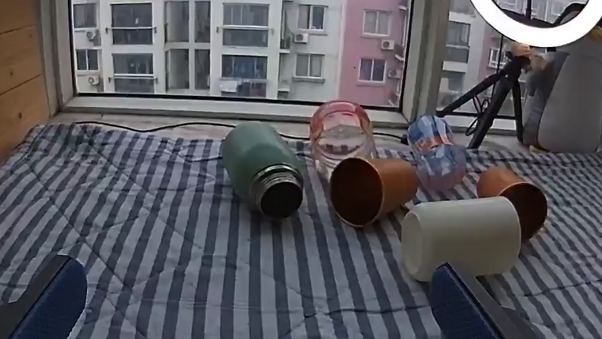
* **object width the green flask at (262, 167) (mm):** 77
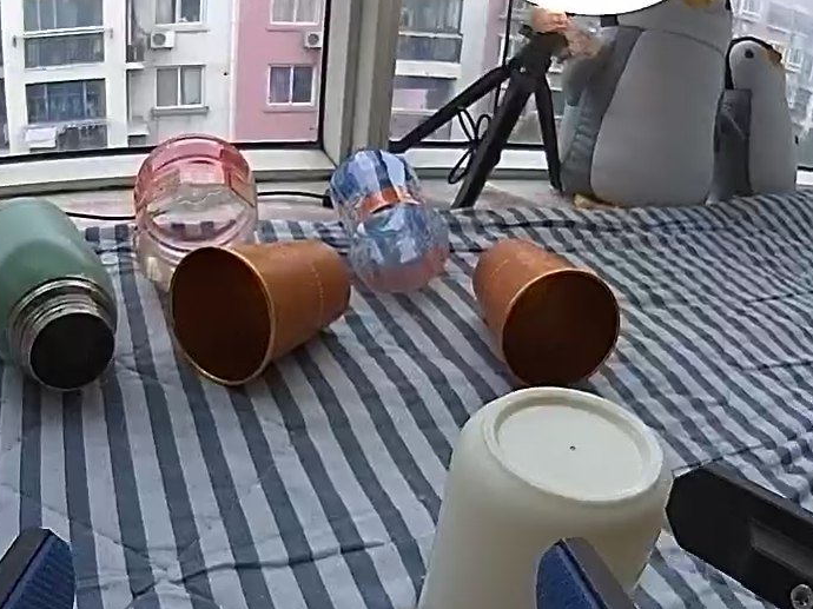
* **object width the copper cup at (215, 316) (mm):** 68
